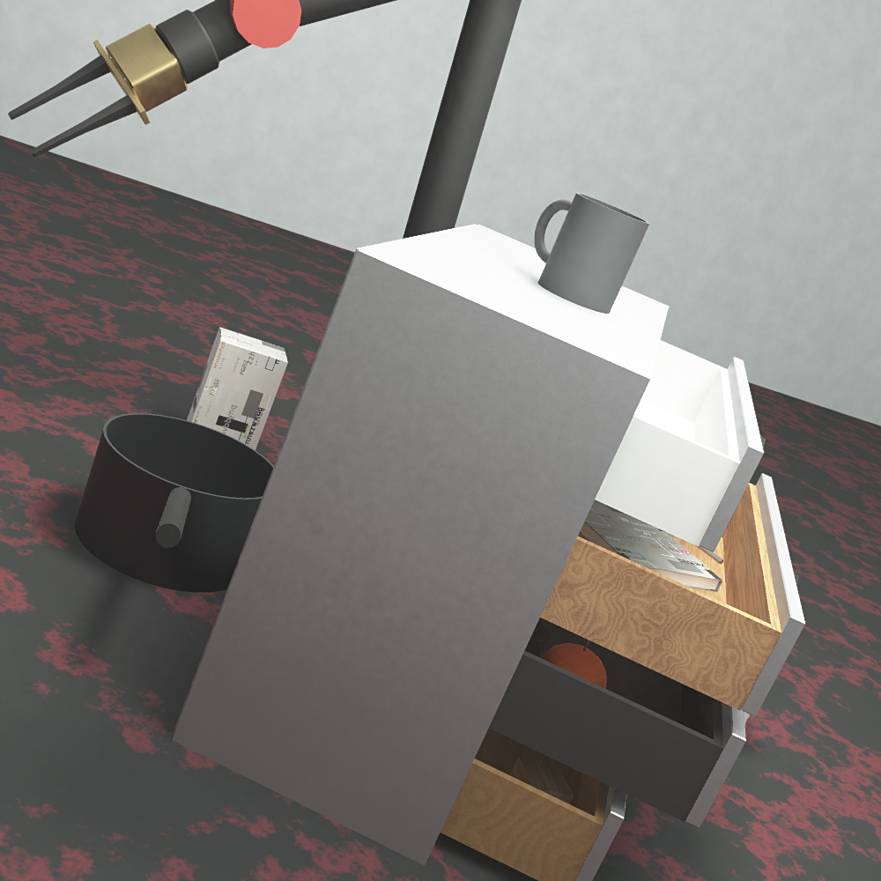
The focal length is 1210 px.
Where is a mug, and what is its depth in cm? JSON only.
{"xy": [588, 251], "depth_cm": 107.9}
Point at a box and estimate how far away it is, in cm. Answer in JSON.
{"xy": [239, 386], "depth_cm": 162.6}
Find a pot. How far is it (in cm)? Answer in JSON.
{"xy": [143, 496], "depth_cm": 122.8}
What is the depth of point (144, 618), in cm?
118.7
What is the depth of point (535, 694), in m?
0.97
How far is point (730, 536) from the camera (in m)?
1.32
